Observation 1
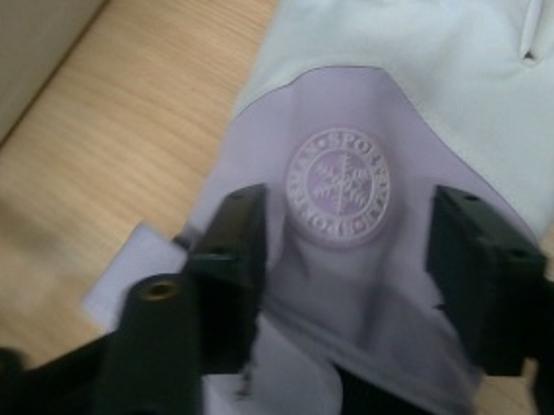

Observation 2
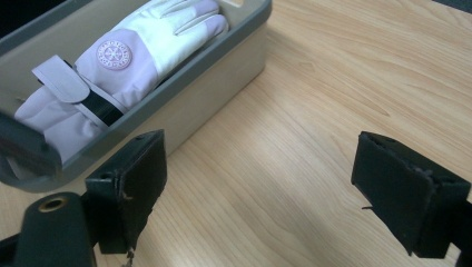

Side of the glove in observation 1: right.
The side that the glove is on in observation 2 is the left.
